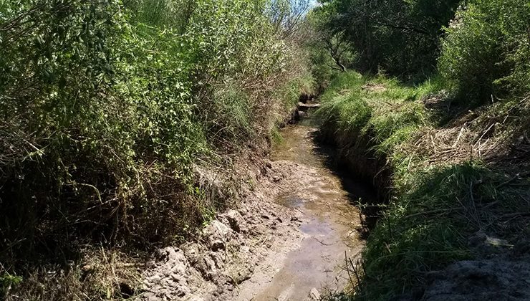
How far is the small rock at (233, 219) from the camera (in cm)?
573.4
